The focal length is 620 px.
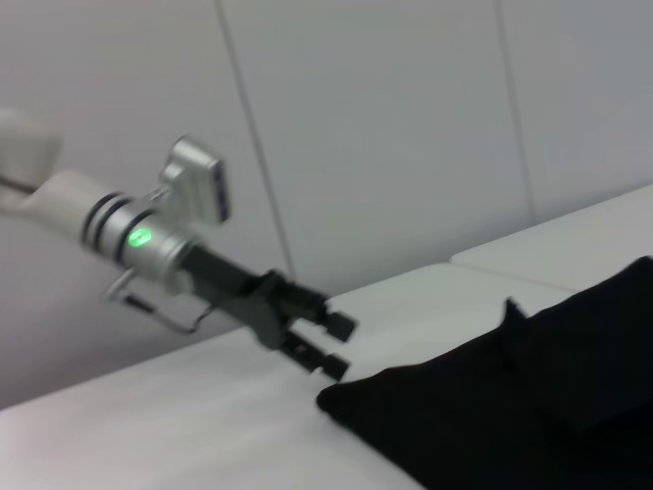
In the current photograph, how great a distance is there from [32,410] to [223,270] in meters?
0.332

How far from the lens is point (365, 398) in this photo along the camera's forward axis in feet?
1.624

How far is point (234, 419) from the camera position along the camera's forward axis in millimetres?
540

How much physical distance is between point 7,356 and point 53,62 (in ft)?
1.164

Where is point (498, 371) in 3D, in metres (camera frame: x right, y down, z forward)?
(0.128, 0.096, 0.480)

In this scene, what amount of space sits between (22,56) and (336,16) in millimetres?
388

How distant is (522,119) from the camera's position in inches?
37.77

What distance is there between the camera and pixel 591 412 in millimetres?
412

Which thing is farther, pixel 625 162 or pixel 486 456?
pixel 625 162

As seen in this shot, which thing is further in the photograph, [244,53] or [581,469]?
[244,53]

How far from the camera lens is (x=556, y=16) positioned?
950mm

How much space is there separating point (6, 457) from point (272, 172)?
0.452 m

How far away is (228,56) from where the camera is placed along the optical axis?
79.0 cm

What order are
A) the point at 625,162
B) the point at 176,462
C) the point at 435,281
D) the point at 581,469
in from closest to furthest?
the point at 581,469
the point at 176,462
the point at 435,281
the point at 625,162

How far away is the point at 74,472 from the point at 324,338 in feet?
0.901

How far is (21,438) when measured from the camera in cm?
60.2

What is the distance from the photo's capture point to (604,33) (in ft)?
3.227

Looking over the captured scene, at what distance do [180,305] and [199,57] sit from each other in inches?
12.56

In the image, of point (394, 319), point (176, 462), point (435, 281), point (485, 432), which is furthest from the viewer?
point (435, 281)

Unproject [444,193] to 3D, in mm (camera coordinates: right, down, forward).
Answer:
(168, -80, 932)

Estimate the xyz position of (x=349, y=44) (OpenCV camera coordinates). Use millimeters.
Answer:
(22, -275, 844)

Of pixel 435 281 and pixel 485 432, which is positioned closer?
pixel 485 432

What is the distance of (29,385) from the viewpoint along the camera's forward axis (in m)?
0.767
